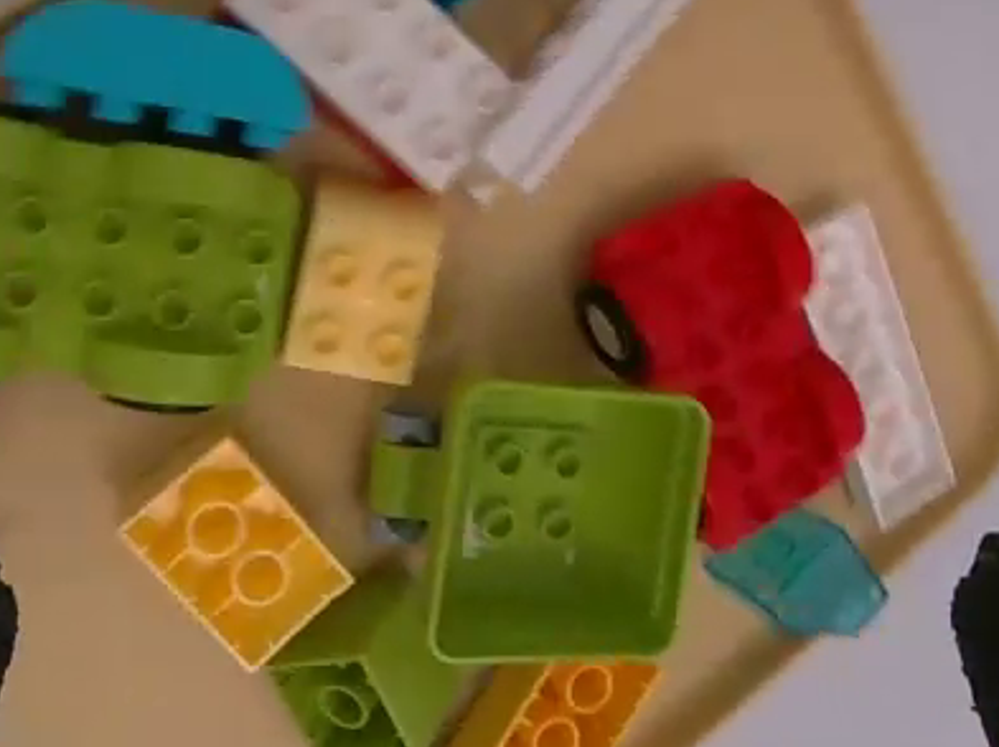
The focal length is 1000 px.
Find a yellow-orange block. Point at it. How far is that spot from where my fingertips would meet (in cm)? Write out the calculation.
Where the fingertips would meet: at (479, 588), depth ≈ 9.5 cm
Yellow-orange block: at (237, 552), depth ≈ 23.5 cm
Forward = object depth - fingertip depth = 23.5 - 9.5 = 14.0 cm
Right of the fingertips ≈ -5.7 cm
Down from the fingertips ≈ 4.3 cm
Total distance = √(forward² + right² + down²) = √(14.0² + (-5.7)² + 4.3²) = 15.7 cm
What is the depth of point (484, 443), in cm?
24.9
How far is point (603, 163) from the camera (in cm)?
28.3
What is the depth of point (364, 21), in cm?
22.7
